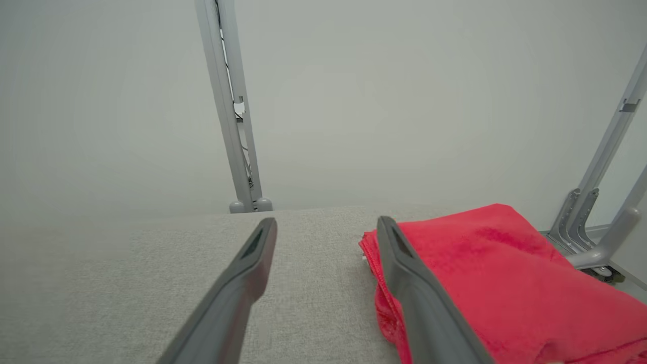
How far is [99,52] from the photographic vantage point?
500 mm

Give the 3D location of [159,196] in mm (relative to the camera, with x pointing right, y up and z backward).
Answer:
(-435, 16, -661)

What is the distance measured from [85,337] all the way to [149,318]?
1.95 inches

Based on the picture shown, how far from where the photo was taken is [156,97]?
0.552m

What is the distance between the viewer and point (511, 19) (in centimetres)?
53.0

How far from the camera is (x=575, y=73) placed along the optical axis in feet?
1.919

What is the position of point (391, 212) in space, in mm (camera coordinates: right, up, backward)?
(108, -16, -396)

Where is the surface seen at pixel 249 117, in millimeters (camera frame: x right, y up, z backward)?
(-177, 204, -599)

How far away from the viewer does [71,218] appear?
665mm

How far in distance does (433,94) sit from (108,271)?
687mm

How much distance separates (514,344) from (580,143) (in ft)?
2.788

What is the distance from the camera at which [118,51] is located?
50.4 centimetres

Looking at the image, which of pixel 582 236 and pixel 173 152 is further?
pixel 582 236

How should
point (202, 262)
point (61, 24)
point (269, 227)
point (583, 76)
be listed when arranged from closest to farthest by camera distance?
point (269, 227) < point (202, 262) < point (61, 24) < point (583, 76)

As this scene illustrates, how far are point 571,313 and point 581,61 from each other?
0.751 metres

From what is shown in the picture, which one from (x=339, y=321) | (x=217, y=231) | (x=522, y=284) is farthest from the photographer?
(x=217, y=231)

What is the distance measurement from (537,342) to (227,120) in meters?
0.635

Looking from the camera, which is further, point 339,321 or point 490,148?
point 490,148

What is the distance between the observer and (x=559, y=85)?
597 mm

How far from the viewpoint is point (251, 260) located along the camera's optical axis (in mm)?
83

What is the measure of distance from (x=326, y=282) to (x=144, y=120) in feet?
1.938

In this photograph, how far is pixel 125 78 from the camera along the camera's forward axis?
52.7cm
